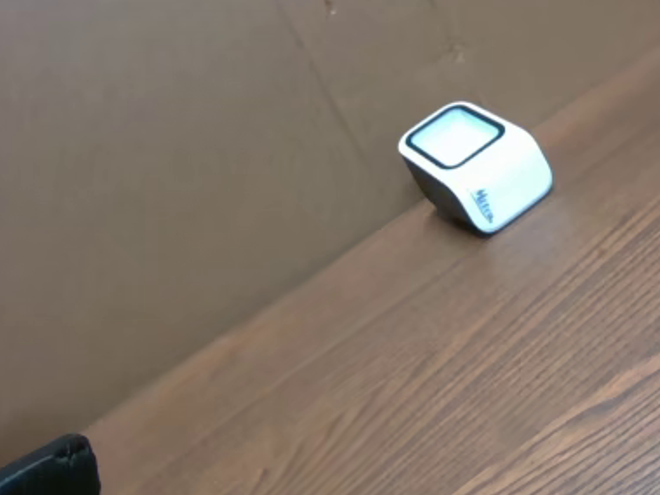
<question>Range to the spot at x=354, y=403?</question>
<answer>16.1 in or so.</answer>
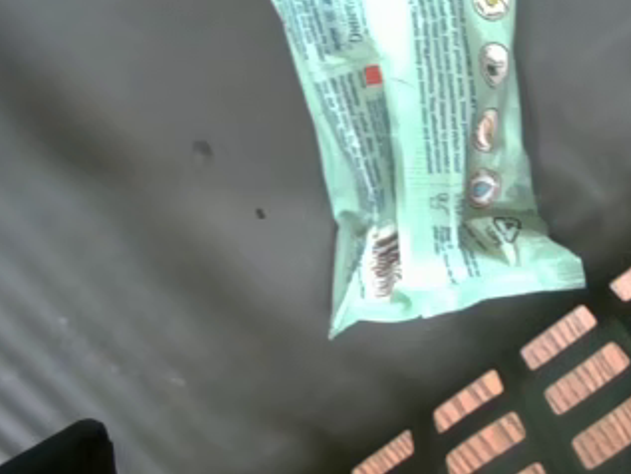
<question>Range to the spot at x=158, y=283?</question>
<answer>9.2 in or so.</answer>
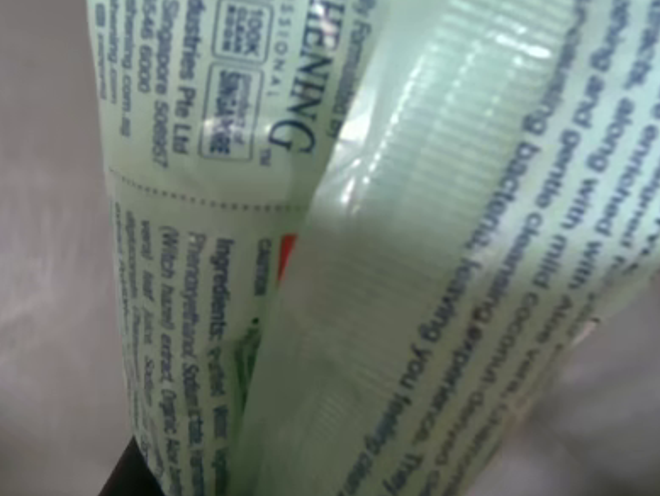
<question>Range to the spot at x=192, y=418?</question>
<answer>2.4 in or so.</answer>
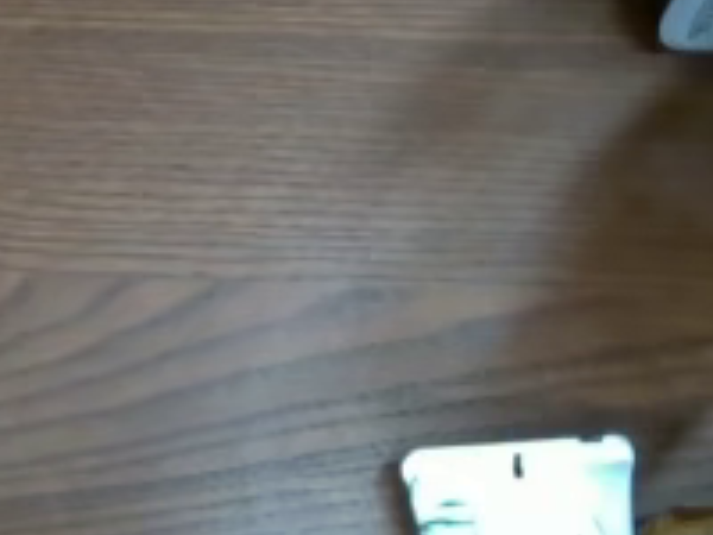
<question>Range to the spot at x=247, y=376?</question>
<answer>15.2 in or so.</answer>
